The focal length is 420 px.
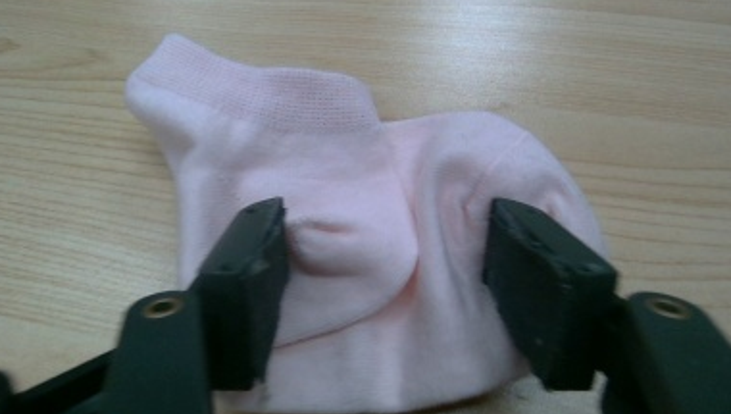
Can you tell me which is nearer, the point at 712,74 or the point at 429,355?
the point at 429,355

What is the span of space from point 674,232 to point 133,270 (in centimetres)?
14.9

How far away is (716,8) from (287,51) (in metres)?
0.17

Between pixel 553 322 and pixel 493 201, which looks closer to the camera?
pixel 553 322

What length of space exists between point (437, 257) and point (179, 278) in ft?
0.20

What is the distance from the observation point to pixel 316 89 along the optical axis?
110 millimetres

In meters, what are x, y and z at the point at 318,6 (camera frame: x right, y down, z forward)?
(-0.019, -0.080, 0.166)

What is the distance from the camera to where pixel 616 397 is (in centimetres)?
6.5

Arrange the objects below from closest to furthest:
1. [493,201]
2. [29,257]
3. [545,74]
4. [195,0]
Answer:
[493,201] → [29,257] → [545,74] → [195,0]

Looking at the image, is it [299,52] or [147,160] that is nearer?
[147,160]

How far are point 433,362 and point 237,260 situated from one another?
0.04 meters

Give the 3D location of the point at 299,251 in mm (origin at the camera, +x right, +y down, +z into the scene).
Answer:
(-15, 10, 93)

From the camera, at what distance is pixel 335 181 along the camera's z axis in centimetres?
10.3

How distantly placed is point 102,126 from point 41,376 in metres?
0.08

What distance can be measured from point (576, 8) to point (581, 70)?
35 millimetres

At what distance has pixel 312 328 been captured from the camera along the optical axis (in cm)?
8.7

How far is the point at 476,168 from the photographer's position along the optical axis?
97mm

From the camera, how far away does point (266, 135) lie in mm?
107

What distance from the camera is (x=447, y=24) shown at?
0.16 meters

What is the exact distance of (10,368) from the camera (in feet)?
0.32

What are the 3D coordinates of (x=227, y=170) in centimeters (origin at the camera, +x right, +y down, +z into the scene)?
(-3.5, -0.9, 10.5)

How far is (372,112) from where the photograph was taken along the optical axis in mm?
112

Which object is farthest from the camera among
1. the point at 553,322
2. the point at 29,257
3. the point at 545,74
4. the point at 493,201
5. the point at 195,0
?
the point at 195,0
